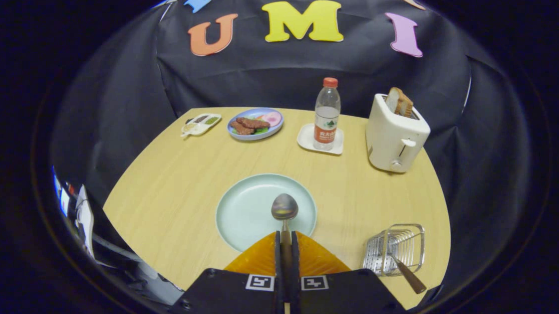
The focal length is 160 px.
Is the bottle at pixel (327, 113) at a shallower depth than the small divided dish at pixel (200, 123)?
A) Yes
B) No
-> A) Yes
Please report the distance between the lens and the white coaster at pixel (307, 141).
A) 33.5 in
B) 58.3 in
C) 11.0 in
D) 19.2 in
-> D) 19.2 in
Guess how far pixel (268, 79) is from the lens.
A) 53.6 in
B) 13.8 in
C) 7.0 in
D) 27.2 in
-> D) 27.2 in
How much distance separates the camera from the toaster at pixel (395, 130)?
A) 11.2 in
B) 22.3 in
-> A) 11.2 in
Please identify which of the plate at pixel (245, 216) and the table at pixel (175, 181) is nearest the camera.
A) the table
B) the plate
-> B) the plate
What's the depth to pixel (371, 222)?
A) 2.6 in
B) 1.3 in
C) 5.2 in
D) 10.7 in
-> D) 10.7 in
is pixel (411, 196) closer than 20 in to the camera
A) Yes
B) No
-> A) Yes
